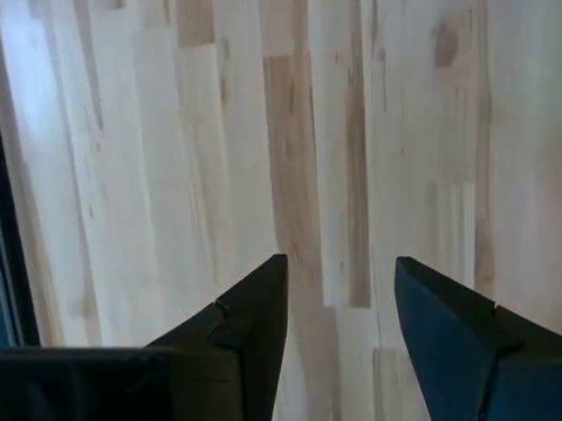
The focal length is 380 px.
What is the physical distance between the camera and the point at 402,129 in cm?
31.2

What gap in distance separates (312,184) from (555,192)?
0.650 ft

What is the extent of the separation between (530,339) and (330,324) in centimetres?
31.5

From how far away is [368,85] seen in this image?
31.5 cm

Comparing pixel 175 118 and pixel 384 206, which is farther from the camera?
pixel 175 118

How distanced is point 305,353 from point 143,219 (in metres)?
0.22

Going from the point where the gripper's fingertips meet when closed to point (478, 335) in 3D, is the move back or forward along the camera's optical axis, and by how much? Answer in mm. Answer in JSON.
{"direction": "back", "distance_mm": 47}

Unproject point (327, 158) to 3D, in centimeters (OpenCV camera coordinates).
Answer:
(4.2, -4.6, 33.6)

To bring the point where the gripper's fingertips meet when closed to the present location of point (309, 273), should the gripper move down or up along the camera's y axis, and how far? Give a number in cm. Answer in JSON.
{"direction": "down", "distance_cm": 3.9}

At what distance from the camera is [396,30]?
0.30m

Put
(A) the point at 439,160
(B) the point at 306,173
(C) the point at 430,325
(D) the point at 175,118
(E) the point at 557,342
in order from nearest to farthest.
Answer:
(E) the point at 557,342 < (C) the point at 430,325 < (A) the point at 439,160 < (B) the point at 306,173 < (D) the point at 175,118

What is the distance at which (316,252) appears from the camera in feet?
1.16

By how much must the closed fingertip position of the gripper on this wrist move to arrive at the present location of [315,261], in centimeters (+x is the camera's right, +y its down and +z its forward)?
(1.5, 2.8, 24.6)

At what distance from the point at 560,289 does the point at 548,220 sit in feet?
0.19

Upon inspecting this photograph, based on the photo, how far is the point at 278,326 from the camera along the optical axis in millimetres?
90

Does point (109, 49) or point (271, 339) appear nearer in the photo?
point (271, 339)

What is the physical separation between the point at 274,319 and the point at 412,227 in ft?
0.87

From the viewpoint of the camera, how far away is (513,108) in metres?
0.28

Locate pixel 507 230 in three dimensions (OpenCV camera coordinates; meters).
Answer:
(0.187, 0.017, 0.298)

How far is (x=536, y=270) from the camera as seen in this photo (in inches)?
11.65

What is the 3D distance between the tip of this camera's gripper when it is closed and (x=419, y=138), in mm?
237

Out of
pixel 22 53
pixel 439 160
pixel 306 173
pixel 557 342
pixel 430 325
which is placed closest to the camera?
pixel 557 342

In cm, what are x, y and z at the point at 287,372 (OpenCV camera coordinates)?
(0.7, 16.5, 38.4)

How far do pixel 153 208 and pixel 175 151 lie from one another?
0.07 m

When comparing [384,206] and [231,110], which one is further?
[231,110]

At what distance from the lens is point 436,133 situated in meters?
0.30

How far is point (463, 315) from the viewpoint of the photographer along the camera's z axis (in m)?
0.07
